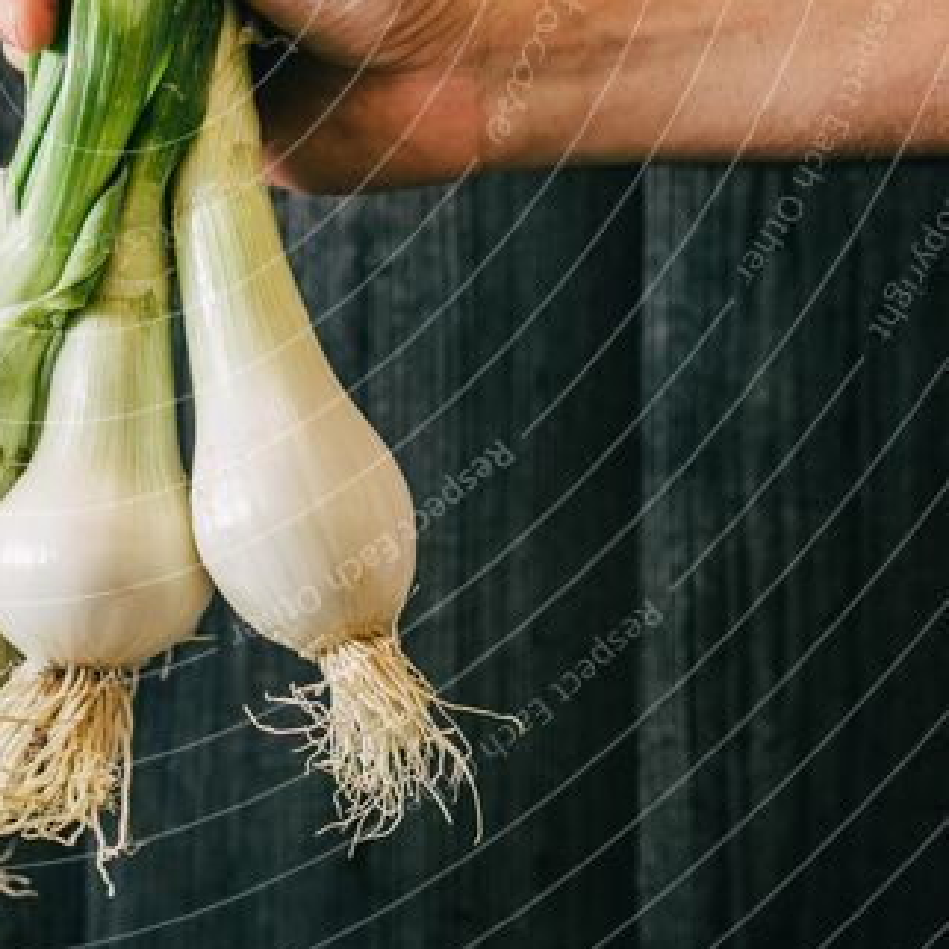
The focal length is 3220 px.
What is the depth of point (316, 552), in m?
0.61
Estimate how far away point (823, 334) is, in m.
0.81
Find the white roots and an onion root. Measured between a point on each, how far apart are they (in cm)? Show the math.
White roots: pixel (7, 782), depth ~ 63.6 cm
Onion root: pixel (378, 738), depth ~ 65.0 cm
Difference in the image plane ~ 7.4 cm
Depth difference = 65.0 - 63.6 = 1.4 cm
Distance = sqrt(difference in the image plane**2 + depth difference**2) = sqrt(7.4**2 + 1.4**2) = 7.5 cm
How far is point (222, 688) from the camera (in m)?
0.81
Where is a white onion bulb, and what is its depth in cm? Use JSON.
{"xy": [101, 493], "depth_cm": 61.6}
